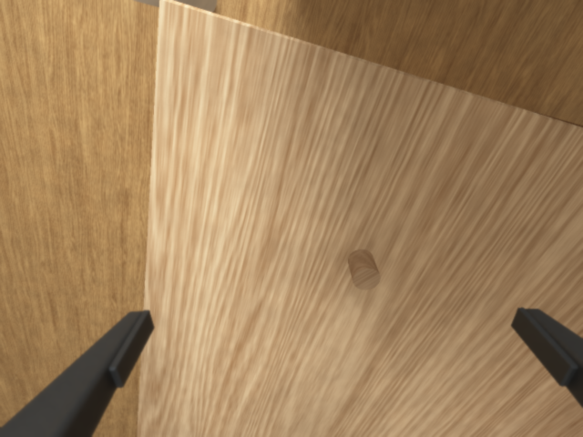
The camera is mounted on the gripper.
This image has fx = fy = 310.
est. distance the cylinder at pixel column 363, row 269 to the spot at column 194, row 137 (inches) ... 8.3
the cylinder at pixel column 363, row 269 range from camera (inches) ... 12.7
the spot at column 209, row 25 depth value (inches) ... 9.7
